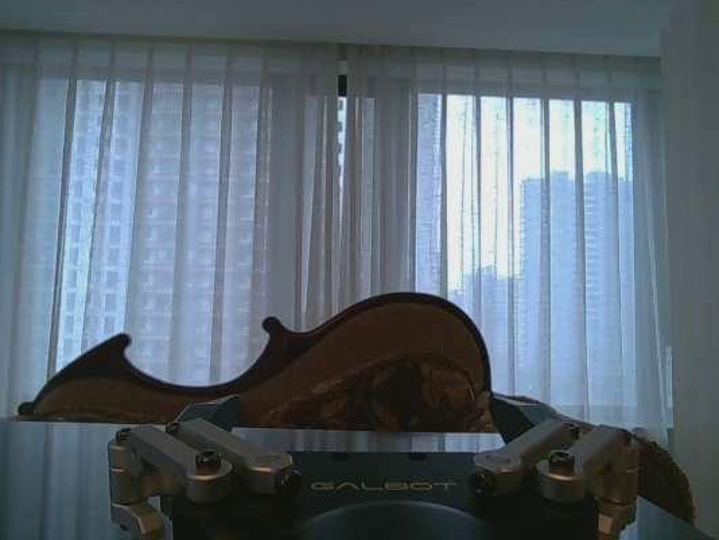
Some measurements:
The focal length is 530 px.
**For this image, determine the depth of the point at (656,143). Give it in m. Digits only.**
2.76

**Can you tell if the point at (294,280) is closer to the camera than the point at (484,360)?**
No

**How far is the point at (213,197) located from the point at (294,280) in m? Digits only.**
0.56

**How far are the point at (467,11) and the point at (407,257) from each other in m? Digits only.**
1.10

